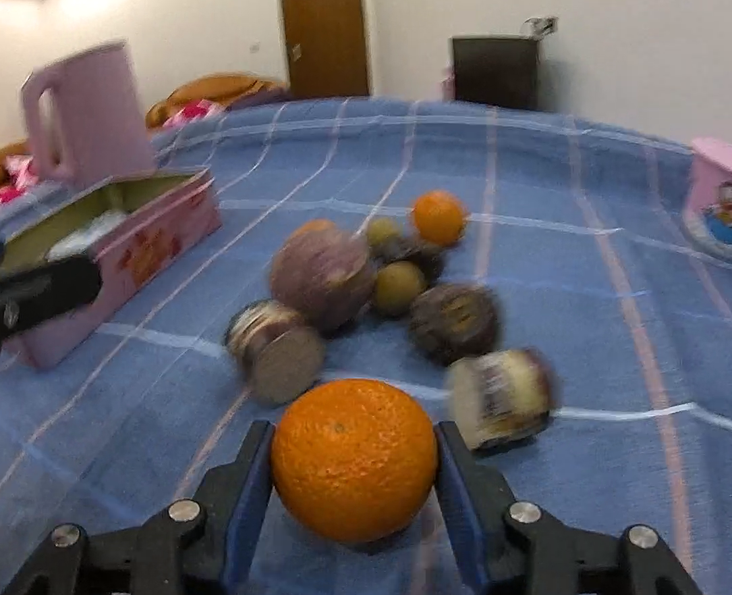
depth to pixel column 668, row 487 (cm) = 11
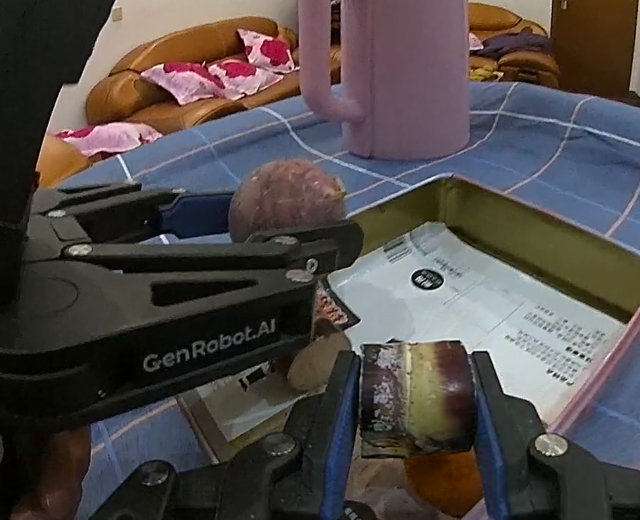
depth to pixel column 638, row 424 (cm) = 14
